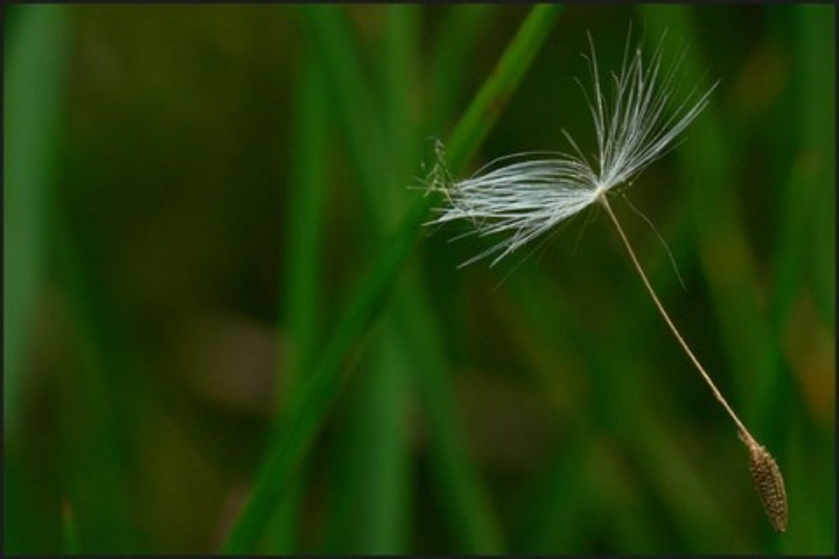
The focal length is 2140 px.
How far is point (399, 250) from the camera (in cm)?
7.9
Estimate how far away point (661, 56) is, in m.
0.107
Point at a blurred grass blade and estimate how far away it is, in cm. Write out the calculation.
Location: (376, 299)
Endpoints: (224, 551), (544, 6)
Apparent size = √((544 − 224)² + (551 − 6)²) = 632 px
Physical size ≈ 2.4 cm
Depth = focal length × physical size / apparent size = 2140 × 2.4 / 632 = 8.1 cm
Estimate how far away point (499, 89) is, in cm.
7.9
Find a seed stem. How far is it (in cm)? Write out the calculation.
Location: (673, 329)
Endpoints: (598, 196), (750, 448)
Apparent size = √((750 − 598)² + (448 − 196)²) = 294 px
Physical size ≈ 1.0 cm
Depth = focal length × physical size / apparent size = 2140 × 1.0 / 294 = 7.3 cm
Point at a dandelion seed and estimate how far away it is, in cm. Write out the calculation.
Location: (591, 182)
Endpoints: (563, 130), (783, 528)
Apparent size = √((783 − 563)² + (528 − 130)²) = 455 px
Physical size ≈ 1.7 cm
Depth = focal length × physical size / apparent size = 2140 × 1.7 / 455 = 8.0 cm
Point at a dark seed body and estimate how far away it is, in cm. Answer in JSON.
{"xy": [768, 484], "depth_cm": 7.4}
